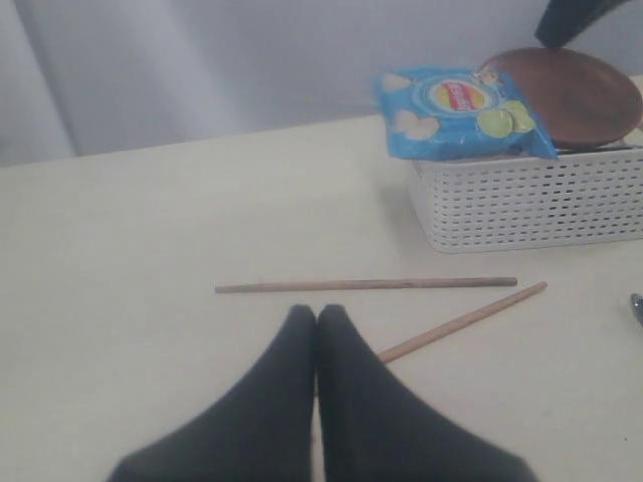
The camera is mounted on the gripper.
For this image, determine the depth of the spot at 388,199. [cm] 50.7
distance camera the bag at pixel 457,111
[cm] 39.0
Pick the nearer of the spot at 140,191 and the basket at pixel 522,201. basket at pixel 522,201
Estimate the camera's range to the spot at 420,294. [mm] 393
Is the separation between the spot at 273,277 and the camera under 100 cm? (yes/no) Yes.
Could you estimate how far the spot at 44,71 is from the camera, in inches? 24.4
